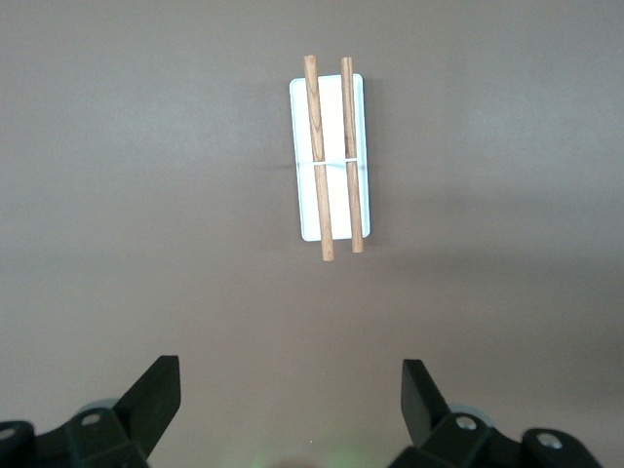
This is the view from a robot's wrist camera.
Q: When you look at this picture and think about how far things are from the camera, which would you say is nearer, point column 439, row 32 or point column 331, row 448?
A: point column 439, row 32
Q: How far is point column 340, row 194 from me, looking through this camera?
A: about 21.6 inches
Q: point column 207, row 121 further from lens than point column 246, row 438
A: no
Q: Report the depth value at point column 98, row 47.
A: about 21.6 inches
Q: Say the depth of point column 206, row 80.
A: about 21.8 inches
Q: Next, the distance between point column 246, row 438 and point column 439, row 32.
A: about 28.7 inches
